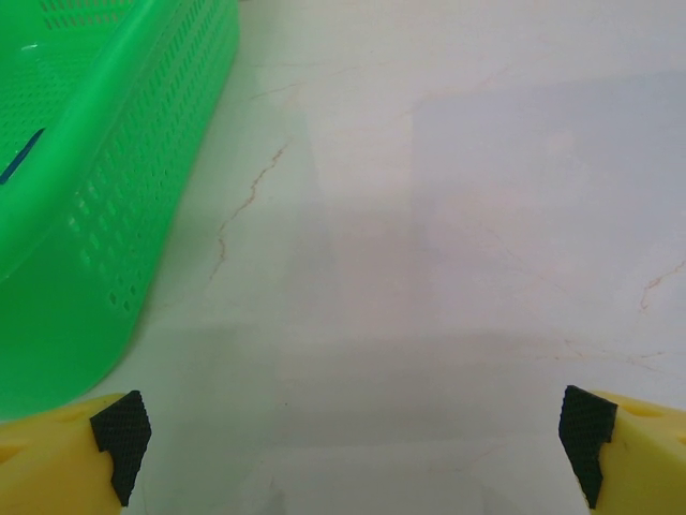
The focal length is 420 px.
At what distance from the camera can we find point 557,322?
16.2 cm

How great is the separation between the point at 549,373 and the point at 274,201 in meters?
0.148

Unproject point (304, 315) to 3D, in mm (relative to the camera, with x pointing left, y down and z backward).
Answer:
(16, 25, -176)

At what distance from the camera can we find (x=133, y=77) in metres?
0.131

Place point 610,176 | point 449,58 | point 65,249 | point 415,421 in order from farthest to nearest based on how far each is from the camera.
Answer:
point 449,58, point 610,176, point 415,421, point 65,249

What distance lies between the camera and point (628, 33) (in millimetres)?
279

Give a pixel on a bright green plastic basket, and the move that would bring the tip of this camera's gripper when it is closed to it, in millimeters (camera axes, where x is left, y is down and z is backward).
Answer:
(108,161), offset (82, -67, -49)

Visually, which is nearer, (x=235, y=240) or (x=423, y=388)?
(x=423, y=388)

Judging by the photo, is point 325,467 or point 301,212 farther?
point 301,212

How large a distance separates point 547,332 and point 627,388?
1.22 inches

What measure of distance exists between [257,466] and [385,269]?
9.2 centimetres

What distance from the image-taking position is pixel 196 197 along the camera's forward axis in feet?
0.748

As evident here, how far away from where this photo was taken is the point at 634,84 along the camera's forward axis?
9.69 inches

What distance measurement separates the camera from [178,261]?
202mm

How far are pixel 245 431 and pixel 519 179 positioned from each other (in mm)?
170

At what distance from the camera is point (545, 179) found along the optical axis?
0.208 m

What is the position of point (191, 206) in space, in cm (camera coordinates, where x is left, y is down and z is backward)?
(8.1, -2.7, -22.4)

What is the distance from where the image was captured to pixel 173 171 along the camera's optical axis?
20.5 cm
